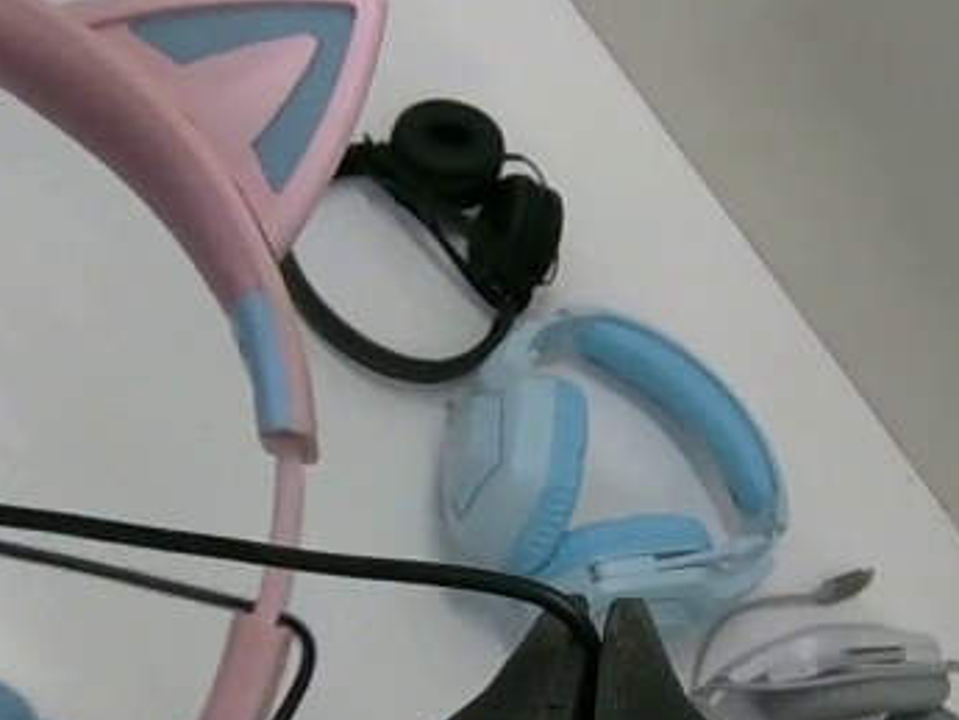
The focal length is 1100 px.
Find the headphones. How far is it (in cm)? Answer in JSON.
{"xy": [515, 437], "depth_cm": 53.3}
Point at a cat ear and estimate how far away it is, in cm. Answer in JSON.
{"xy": [268, 62], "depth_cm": 17.8}
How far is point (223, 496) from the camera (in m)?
0.539
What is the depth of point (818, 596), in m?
0.722
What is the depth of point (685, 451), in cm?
70.7
